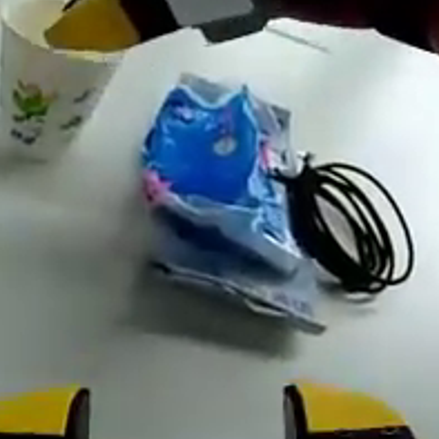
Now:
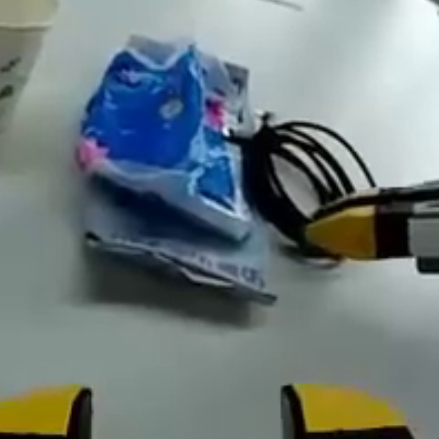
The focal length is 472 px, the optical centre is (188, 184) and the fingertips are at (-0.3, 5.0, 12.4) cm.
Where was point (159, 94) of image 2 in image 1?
[212, 131]
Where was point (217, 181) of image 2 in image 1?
[268, 218]
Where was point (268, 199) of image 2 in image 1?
[314, 236]
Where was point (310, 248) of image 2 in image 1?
[350, 284]
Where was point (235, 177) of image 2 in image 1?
[283, 214]
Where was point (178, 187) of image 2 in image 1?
[241, 222]
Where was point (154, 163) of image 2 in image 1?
[216, 199]
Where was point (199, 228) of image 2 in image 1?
[254, 261]
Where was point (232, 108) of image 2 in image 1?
[277, 147]
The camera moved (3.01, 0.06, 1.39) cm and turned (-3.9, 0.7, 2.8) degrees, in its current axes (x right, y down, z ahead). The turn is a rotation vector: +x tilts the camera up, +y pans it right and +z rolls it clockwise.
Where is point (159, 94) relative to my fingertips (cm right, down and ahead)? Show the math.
Match in image 1: (212, 131)
Lens distortion: small
Corrected for the turn = (212, 131) rotated by (3.9, -0.7, -2.8) degrees = (203, 97)
Disparity in x = 203 - 159 = 44 px
Pixels from centre = 203 - 188 = 15 px
Depth = (focal length * move right - pixels from centre * move ahead) / disparity = (472 * 3.01 - 15 * 1.39) / 44 = (1420.72 - 20.85) / 44 = 1399.87 / 44 = 31.8 cm
Right of the camera = (x - centre x) * depth / focal length = (159 - 188) * 31.8 / 472 = -2.0 cm
Down from the camera = (y - centre y) * depth / focal length = (94 - 184) * 31.8 / 472 = -6.1 cm
From the fingertips = (right, down, depth) - fingertips = (-2.0, -6.1, 31.8) - (-0.3, 5.0, 12.4) = (-1.7, -11.1, 19.4) cm
If I closed now, would that point be between the fingertips? no
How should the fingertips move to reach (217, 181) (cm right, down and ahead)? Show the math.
Match in image 1: (268, 218)
Lens distortion: small
Corrected for the turn = (268, 218) rotated by (3.9, -0.7, -2.8) degrees = (263, 182)
Disparity in x = 263 - 217 = 46 px
Pixels from centre = 263 - 188 = 75 px
Depth = (focal length * move right - pixels from centre * move ahead) / disparity = (472 * 3.01 - 75 * 1.39) / 46 = (1420.72 - 104.25) / 46 = 1316.47 / 46 = 28.6 cm
Right of the camera = (x - centre x) * depth / focal length = (217 - 188) * 28.6 / 472 = 1.8 cm
Down from the camera = (y - centre y) * depth / focal length = (181 - 184) * 28.6 / 472 = -0.2 cm
From the fingertips = (right, down, depth) - fingertips = (1.8, -0.2, 28.6) - (-0.3, 5.0, 12.4) = (2.1, -5.2, 16.2) cm
If I closed now, would that point be between the fingertips? no
